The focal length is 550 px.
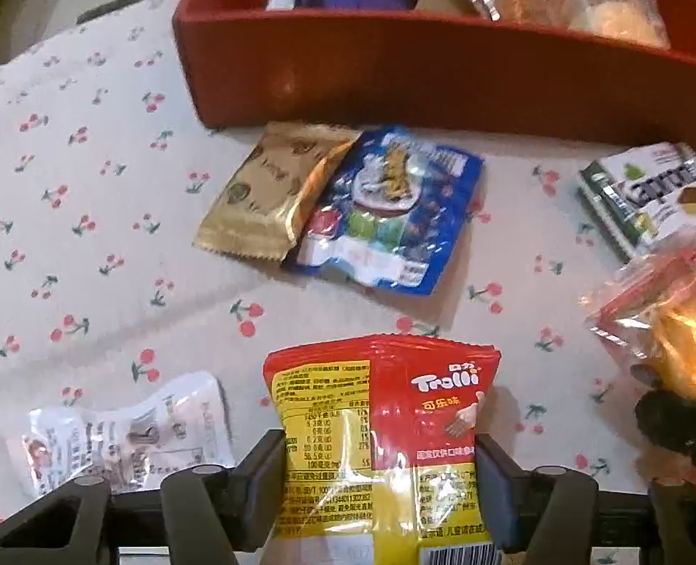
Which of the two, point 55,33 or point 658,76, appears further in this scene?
point 55,33

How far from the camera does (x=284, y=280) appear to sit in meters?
0.223

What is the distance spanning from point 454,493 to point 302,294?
0.363 ft

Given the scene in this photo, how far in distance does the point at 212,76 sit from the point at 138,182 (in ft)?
0.204

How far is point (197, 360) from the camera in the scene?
0.670ft

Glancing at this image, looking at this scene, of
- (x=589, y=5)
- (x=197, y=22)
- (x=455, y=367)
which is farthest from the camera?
(x=589, y=5)

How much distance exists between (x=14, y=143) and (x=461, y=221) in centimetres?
25.2

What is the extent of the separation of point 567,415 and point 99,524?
0.174 metres

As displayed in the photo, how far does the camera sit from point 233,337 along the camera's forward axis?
0.210m

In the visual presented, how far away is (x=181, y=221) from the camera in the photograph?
238mm

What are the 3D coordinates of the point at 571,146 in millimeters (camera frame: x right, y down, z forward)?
(116, -73, 265)

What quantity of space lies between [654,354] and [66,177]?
27.3cm

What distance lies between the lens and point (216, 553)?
2.81 inches

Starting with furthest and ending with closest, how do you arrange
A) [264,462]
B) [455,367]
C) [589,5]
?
1. [589,5]
2. [455,367]
3. [264,462]

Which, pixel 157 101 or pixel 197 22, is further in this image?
pixel 157 101

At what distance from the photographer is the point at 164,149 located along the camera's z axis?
261 mm

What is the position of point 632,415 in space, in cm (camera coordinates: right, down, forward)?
(11.4, 5.3, 19.4)

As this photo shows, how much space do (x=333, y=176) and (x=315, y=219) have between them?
2.3cm

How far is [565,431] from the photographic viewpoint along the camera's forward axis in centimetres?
19.2

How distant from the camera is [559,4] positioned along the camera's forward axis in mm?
262

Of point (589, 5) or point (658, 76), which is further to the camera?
point (589, 5)

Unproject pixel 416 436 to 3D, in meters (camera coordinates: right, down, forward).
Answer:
(0.018, 0.041, 0.142)

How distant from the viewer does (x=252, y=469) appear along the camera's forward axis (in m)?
0.114
